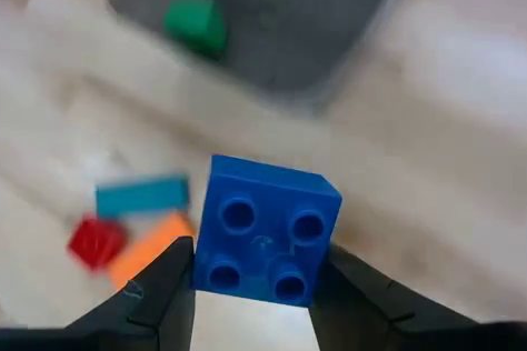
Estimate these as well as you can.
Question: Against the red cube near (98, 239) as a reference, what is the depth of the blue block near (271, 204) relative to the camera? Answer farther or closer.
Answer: closer

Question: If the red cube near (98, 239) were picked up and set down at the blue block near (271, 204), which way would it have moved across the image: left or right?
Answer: right

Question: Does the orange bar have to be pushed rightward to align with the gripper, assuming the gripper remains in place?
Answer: yes

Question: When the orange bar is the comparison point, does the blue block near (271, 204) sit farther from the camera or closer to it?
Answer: closer

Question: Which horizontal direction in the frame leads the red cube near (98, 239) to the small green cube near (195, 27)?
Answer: right

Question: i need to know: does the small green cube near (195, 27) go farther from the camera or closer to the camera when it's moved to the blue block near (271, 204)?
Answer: closer

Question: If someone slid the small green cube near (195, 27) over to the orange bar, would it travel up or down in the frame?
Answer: down

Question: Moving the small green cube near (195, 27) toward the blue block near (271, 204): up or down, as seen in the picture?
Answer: down

